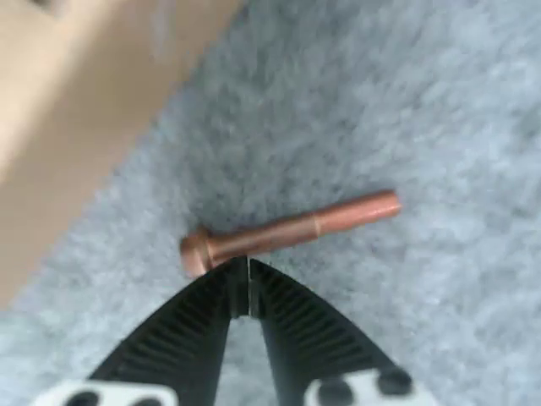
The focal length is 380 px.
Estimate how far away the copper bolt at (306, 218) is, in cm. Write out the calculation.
Physical span ≈ 7.9 cm
Edges: (181, 257), (394, 191)
Span in the image = √((394 - 181)² + (257 - 191)²) = 223 px
Distance from the camera = focal length · physical span / span in the image = 380 · 7.9 / 223 = 13.5 cm
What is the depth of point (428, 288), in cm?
14.4
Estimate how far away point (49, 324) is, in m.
0.146
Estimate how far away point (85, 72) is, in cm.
6.7
